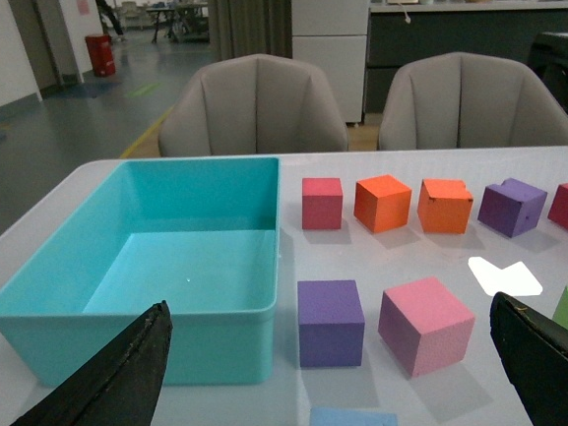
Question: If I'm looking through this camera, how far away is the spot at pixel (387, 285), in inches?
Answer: 19.1 inches

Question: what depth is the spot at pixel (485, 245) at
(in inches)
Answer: 21.6 inches

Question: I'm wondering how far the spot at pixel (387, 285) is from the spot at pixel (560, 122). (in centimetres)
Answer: 76.1 centimetres

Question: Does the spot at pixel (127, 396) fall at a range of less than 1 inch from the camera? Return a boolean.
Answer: false

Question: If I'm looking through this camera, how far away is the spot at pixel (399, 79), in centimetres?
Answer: 104.4 centimetres

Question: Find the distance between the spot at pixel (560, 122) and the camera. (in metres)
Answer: 0.931 metres

